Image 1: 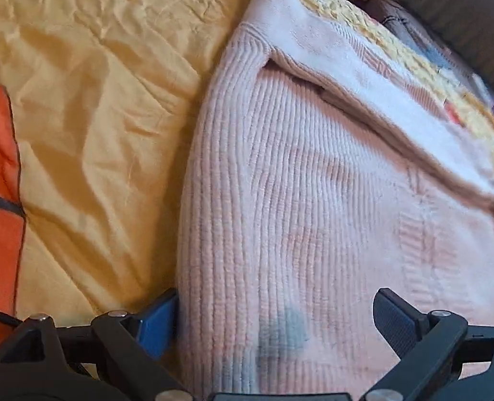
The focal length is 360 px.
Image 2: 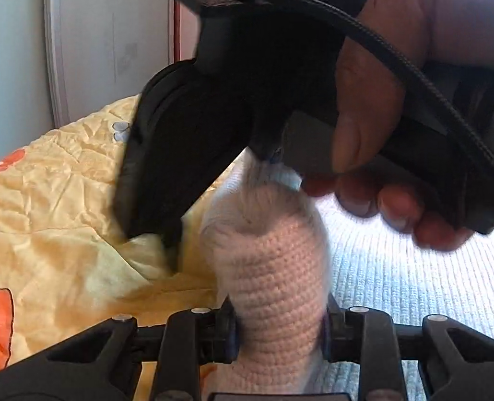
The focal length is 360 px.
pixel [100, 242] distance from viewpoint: 25.1 centimetres
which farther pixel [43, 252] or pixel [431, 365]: pixel [43, 252]
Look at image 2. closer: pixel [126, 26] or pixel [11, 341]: pixel [11, 341]
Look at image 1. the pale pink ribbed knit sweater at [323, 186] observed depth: 23.8 centimetres
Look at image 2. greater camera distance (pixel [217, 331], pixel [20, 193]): pixel [20, 193]
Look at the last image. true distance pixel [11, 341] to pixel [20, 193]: 19.6 centimetres
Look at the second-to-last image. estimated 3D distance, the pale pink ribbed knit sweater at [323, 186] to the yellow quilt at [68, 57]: 18.9 centimetres
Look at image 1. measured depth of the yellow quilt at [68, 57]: 19.4 centimetres
